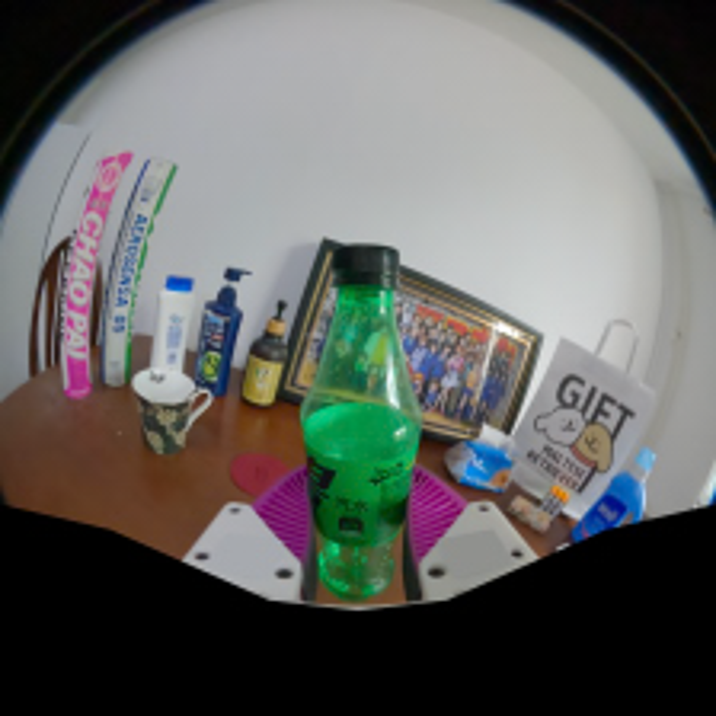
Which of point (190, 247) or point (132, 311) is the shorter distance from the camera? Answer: Point (132, 311)
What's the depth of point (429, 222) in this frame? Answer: Roughly 0.600 meters
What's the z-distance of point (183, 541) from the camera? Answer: Roughly 0.194 meters
